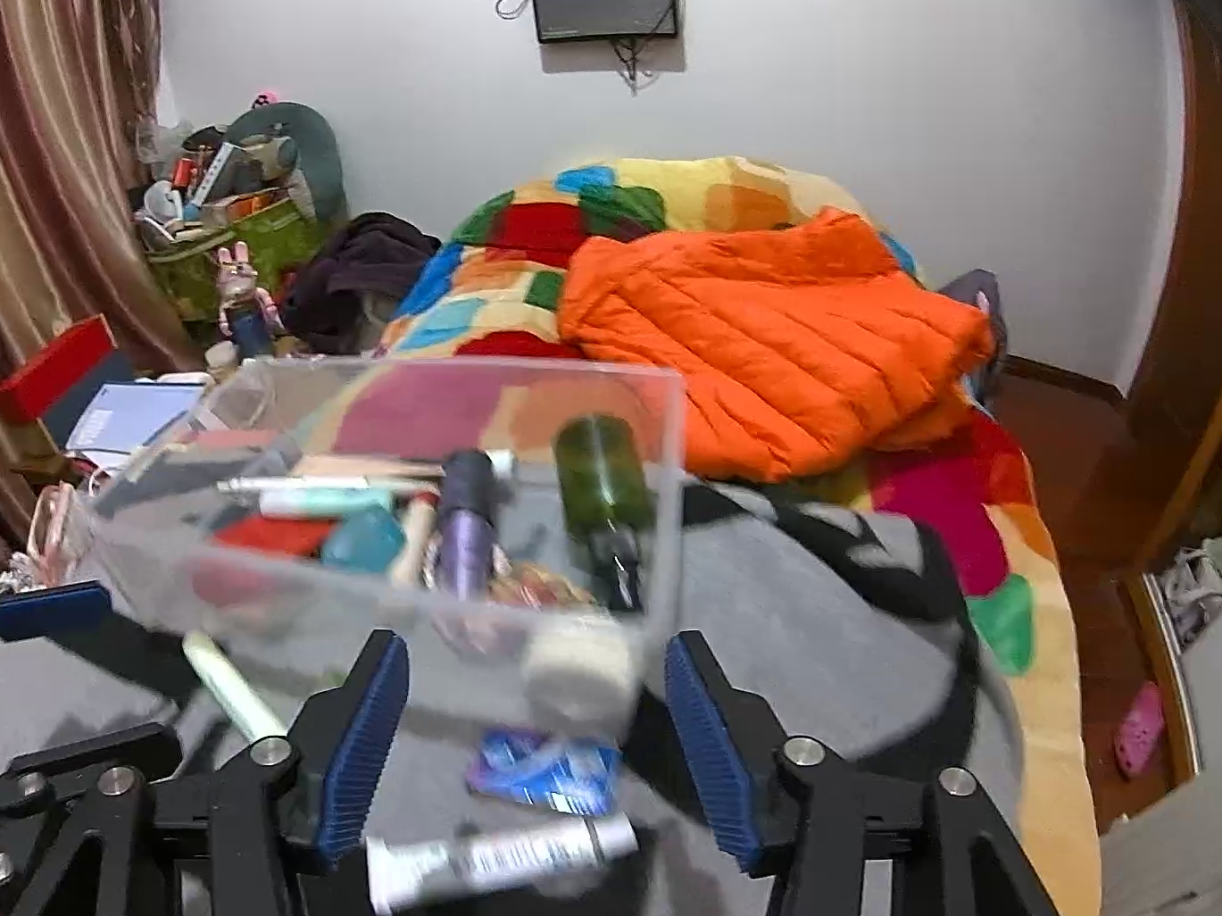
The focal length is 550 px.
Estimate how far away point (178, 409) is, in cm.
78.7
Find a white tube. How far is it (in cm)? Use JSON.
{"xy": [499, 858], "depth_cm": 14.4}
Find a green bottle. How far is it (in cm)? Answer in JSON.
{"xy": [600, 478], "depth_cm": 24.6}
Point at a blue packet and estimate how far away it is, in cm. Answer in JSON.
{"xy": [546, 773], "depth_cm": 17.2}
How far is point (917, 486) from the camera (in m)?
0.432
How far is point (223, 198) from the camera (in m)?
1.406
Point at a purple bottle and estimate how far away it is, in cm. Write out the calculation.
Position in the image: (468, 523)
Edge pixels: (435, 523), (495, 527)
Span in the image = sqrt((495 - 435)^2 + (527 - 523)^2) = 60 px
Physical span ≈ 2.8 cm
Depth = focal length * physical span / span in the image = 550 * 2.8 / 60 = 25.7 cm
